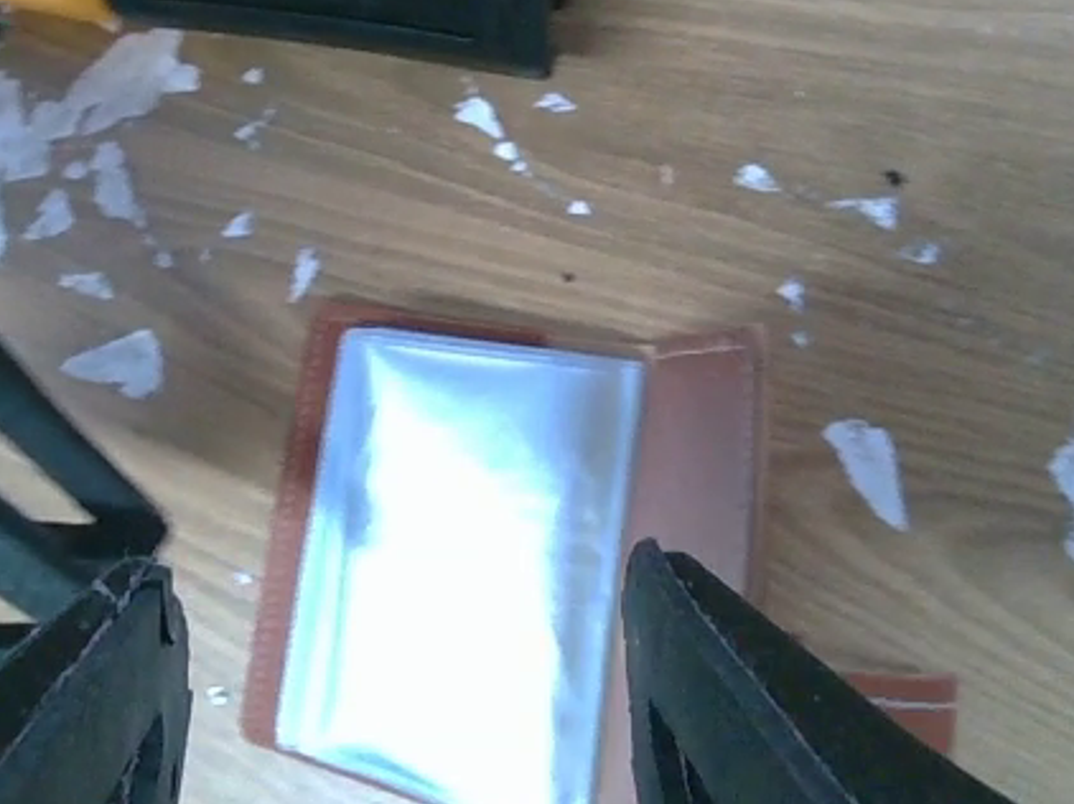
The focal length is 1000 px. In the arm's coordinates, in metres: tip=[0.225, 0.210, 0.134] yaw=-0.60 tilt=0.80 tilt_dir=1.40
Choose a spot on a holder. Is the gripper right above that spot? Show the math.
Holder: at (474, 545)
Spot straight below the gripper: (637, 562)
Gap right in the image ≈ -0.034 m
Gap up in the image ≈ 0.003 m
Image right, in the arm's axes = (cos(yaw), sin(yaw)) = (cos(-0.60), sin(-0.60)) = (0.825, -0.565)
Image up, in the arm's axes = (-sin(yaw), cos(yaw)) = (0.565, 0.825)
Move = gap right · image right + gap up · image up = -0.034 · (0.825, -0.565) + 0.003 · (0.565, 0.825) = (-0.026, 0.022) m
Goal = tip + move = (0.225, 0.210) + (-0.026, 0.022) = (0.199, 0.232) m
Length of the move = √((-0.026)² + 0.022²) = 0.034 m
Lined up (within 0.02 m)? 0.034 ≥ 0.02, so no
